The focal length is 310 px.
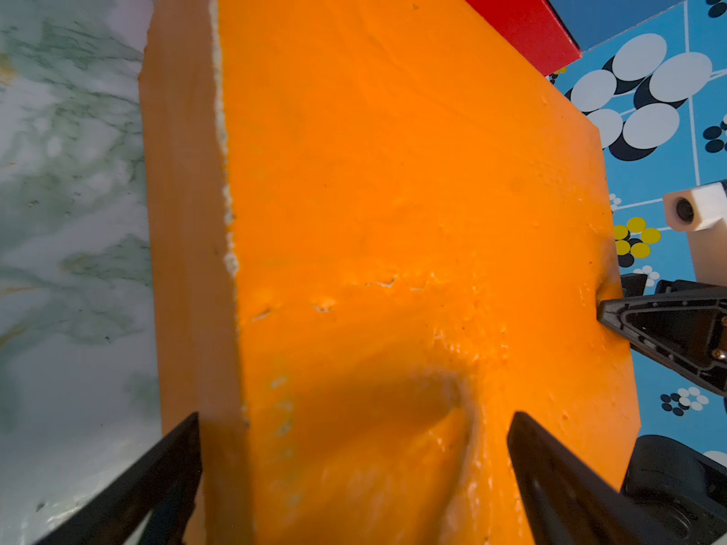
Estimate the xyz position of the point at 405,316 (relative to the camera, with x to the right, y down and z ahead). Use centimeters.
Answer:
(1.2, 1.2, 9.2)

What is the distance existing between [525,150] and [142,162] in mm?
207

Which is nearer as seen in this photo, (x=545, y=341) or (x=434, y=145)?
(x=434, y=145)

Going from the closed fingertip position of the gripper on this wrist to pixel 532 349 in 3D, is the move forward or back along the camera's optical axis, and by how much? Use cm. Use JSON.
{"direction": "forward", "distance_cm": 5.3}

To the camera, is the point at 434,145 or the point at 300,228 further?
the point at 434,145

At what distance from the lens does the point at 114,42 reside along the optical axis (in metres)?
0.14

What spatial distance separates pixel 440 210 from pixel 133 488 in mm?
109

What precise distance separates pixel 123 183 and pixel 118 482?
123mm

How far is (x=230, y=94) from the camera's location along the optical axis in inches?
2.40

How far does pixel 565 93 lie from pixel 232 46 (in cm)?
85.4

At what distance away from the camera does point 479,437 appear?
12.0cm

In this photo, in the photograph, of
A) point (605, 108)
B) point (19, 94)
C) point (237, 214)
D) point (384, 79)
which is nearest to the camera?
point (237, 214)

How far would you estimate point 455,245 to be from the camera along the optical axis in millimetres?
113

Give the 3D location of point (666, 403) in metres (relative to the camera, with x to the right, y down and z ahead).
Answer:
(0.566, 0.230, 0.604)

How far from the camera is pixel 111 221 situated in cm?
13.3

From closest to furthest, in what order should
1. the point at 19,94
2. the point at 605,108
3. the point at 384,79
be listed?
the point at 384,79 < the point at 19,94 < the point at 605,108

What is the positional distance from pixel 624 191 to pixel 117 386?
82.5 centimetres

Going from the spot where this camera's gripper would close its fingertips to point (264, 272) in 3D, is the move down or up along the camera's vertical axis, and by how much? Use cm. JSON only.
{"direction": "up", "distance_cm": 4.6}

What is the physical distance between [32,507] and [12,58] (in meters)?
0.16

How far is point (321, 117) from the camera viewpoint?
75mm

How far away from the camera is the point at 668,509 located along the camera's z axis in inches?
12.81

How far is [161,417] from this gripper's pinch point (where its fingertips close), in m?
0.10

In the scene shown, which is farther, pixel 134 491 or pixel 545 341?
pixel 545 341

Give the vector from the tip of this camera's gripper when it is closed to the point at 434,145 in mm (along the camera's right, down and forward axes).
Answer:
(29, -88, 12)

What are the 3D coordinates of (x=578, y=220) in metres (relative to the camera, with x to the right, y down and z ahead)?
(0.157, -0.036, 0.228)

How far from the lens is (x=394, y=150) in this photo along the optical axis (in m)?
0.09

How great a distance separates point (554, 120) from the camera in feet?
0.74
